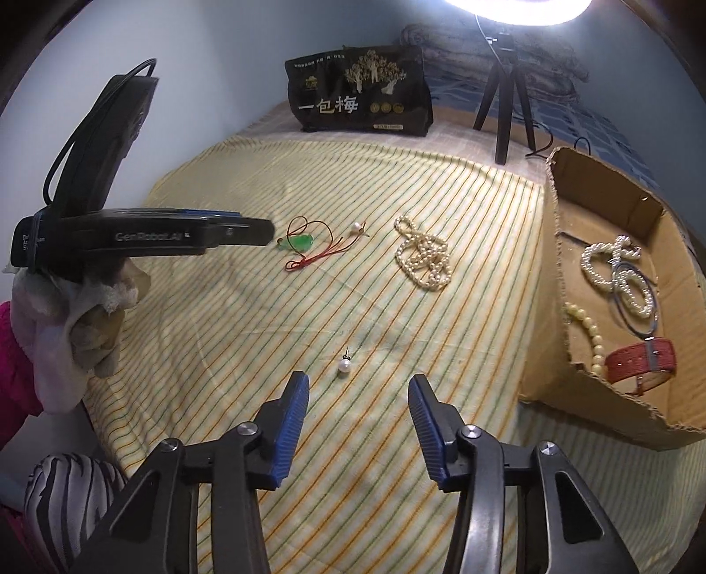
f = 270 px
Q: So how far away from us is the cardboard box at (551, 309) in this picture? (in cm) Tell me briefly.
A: Depth: 11.1 cm.
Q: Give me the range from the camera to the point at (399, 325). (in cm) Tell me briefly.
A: About 17.6 cm from the camera.
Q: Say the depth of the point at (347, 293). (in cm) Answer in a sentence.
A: The camera is 19.5 cm from the point at (347, 293).
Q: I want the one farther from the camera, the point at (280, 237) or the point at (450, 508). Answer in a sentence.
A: The more distant is the point at (280, 237).
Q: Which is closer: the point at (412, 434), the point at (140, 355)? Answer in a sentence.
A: The point at (412, 434) is nearer.
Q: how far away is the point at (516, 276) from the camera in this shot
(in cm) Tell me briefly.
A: Around 18.1 cm.
